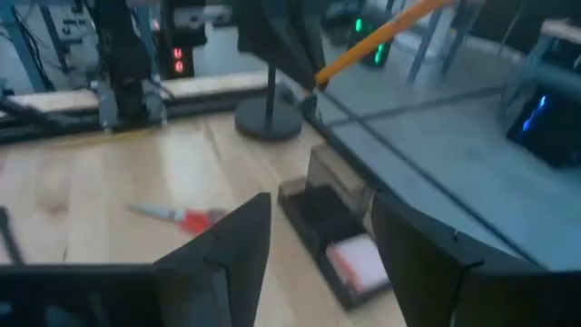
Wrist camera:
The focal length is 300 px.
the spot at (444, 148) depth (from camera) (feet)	7.5
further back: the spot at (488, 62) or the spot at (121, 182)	spot at (488, 62)
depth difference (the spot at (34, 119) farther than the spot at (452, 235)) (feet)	1.5
